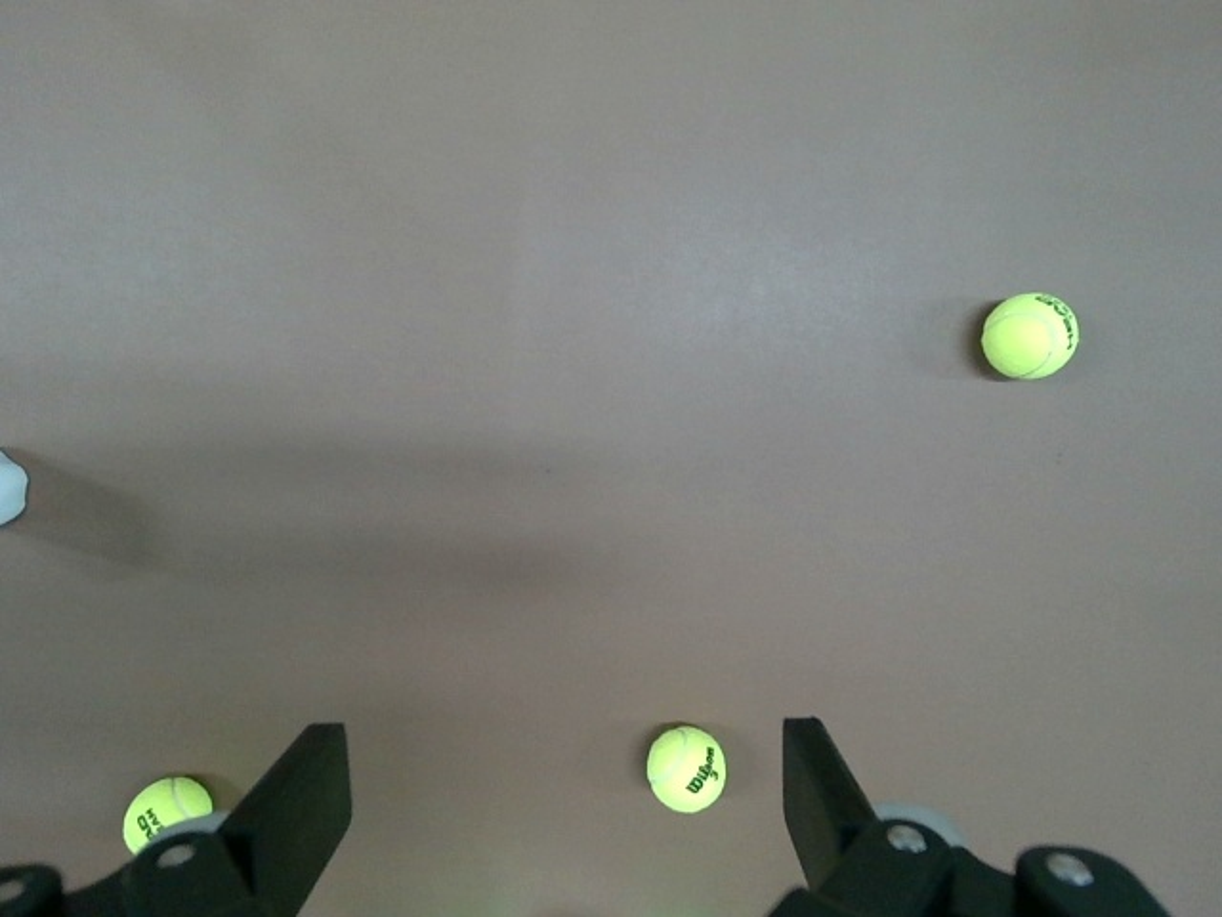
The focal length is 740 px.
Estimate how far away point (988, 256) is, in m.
0.596
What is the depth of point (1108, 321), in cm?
60.2
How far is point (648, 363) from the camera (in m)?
0.615
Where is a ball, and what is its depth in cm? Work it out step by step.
Pixel: (1028, 342)
Edge pixels: (1030, 293), (1030, 379)
Apparent size = 379 - 293 = 86 px
Actual size ≈ 6.5 cm
Distance = focal length · actual size / apparent size = 740 · 6.5 / 86 = 55.9 cm
